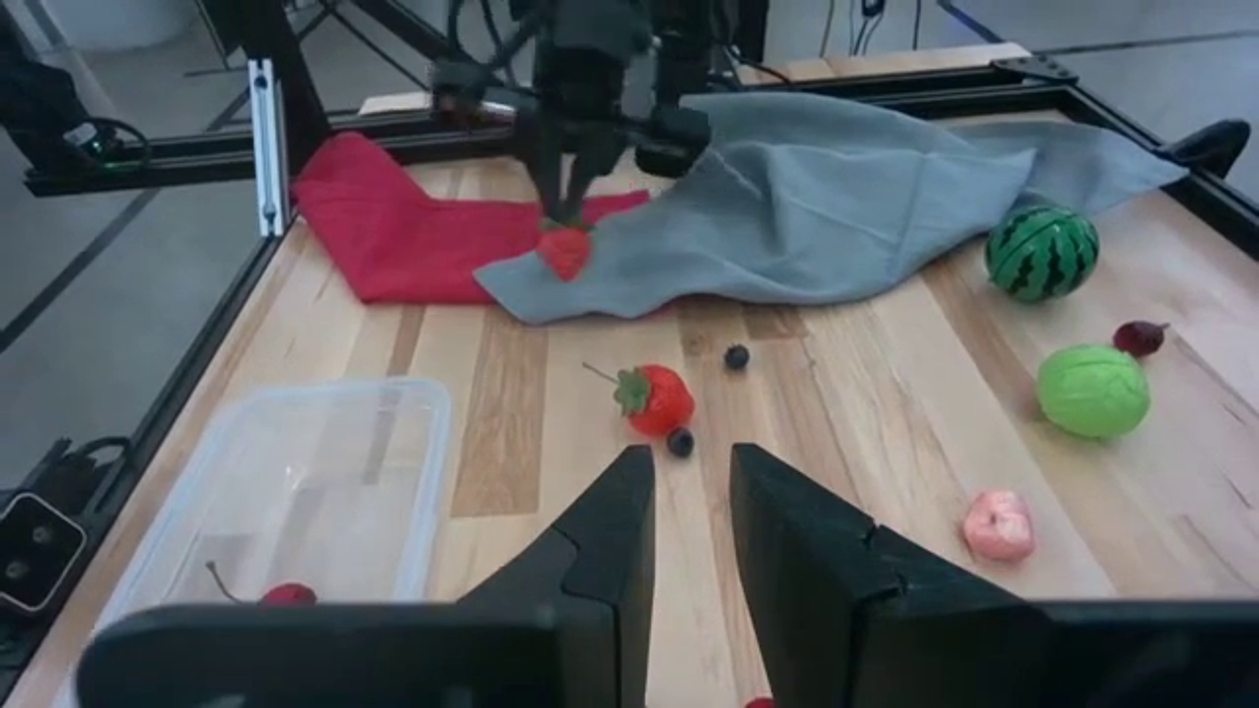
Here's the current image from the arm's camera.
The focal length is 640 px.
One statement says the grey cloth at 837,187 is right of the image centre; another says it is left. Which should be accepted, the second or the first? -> The first
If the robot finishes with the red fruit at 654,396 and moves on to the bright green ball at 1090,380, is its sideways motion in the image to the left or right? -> Right
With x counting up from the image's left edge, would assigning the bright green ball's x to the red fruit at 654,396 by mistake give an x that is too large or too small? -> Too large
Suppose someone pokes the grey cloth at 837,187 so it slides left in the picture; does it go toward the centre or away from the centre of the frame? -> Toward the centre
